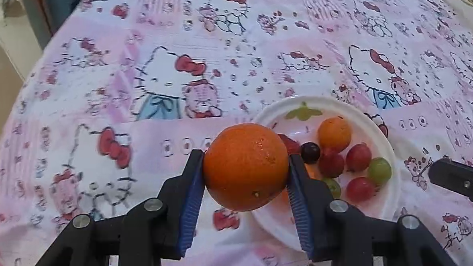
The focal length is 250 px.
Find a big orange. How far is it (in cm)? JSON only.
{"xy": [246, 160], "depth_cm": 9.8}
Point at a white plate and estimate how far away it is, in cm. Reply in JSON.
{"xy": [275, 219], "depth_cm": 22.2}
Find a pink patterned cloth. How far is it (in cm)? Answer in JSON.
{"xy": [175, 51], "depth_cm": 35.0}
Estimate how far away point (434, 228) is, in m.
0.204
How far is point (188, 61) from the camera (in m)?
0.341
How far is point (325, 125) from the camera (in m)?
0.284
